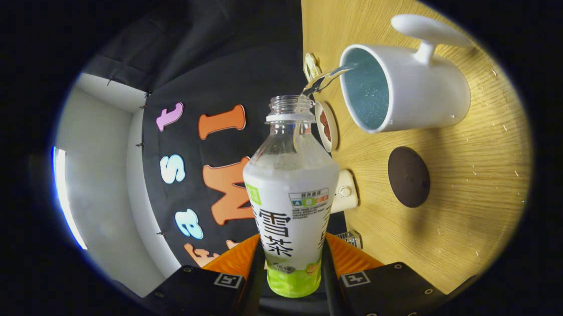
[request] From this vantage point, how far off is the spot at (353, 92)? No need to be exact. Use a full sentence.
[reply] From the lens, the spot at (353, 92) is about 10 centimeters away.
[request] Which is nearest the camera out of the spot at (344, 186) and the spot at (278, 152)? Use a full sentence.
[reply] Of the two, the spot at (344, 186) and the spot at (278, 152), the one nearest the camera is the spot at (278, 152).
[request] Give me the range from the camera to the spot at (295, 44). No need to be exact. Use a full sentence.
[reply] The scene depth at the spot at (295, 44) is 75 centimeters.
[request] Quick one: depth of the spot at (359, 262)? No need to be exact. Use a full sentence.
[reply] From the look of it, the spot at (359, 262) is 8 centimeters from the camera.
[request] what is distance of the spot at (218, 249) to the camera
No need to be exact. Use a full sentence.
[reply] The spot at (218, 249) lies at roughly 77 centimeters from the camera.
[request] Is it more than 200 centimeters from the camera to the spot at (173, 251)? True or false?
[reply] False.
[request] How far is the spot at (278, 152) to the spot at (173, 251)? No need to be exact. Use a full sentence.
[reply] The distance of the spot at (278, 152) from the spot at (173, 251) is about 145 centimeters.
